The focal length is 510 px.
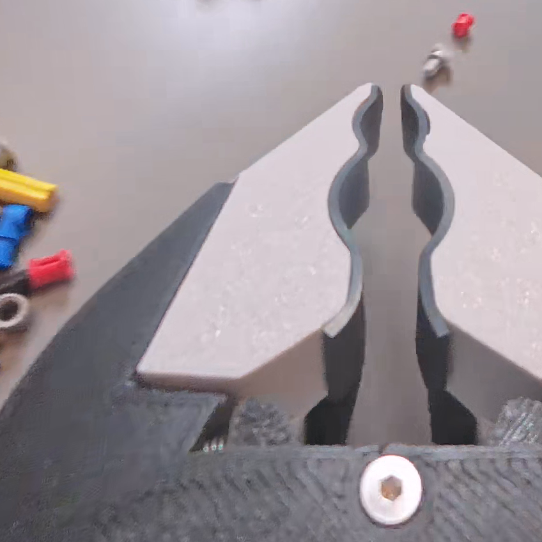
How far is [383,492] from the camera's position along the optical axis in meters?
0.058

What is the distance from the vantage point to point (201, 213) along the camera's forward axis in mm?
95

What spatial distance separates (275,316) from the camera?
77 mm

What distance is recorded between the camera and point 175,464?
0.067m

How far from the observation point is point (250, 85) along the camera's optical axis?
0.170 meters

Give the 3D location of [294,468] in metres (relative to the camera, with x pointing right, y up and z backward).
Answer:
(0.004, -0.019, -0.059)

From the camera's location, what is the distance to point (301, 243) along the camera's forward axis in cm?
8.6

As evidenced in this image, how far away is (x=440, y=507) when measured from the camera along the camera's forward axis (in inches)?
2.12

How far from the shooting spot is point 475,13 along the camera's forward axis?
193mm

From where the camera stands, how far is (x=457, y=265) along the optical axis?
0.077 metres
